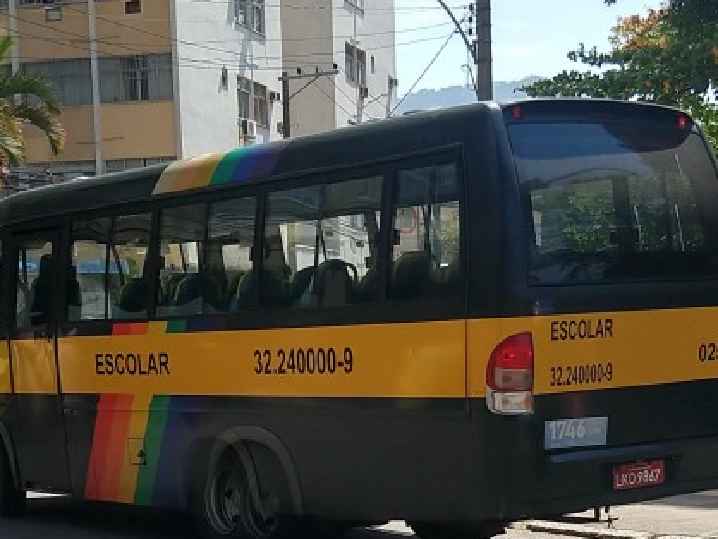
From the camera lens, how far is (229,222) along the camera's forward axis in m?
10.1

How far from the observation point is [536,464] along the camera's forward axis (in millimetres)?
8228

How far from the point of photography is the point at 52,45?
42.3 m

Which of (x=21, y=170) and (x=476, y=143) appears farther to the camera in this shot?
(x=21, y=170)

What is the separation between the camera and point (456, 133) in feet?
27.9

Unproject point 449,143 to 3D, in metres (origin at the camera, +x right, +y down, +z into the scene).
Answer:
(0.54, -0.75, 8.52)

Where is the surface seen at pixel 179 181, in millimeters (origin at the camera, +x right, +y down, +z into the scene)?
(-1334, -657, 10667)

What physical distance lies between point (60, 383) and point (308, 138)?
11.8ft

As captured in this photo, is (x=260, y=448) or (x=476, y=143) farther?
(x=260, y=448)

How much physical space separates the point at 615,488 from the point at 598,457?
0.74 feet

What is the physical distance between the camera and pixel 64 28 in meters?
42.1

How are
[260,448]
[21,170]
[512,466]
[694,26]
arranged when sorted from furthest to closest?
[21,170], [694,26], [260,448], [512,466]

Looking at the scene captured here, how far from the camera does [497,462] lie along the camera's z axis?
320 inches

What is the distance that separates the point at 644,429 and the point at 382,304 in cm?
180

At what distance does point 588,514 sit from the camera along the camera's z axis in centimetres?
1198

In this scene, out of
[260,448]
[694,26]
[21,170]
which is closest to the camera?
[260,448]

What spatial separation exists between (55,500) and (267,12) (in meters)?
34.9

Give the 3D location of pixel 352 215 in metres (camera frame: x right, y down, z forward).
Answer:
(-0.04, -0.34, 9.11)

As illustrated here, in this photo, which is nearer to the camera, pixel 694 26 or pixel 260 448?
pixel 260 448

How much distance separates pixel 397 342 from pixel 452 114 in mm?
1409

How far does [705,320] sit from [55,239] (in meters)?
5.61

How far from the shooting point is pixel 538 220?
835cm

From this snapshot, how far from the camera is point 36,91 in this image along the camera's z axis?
2919 cm
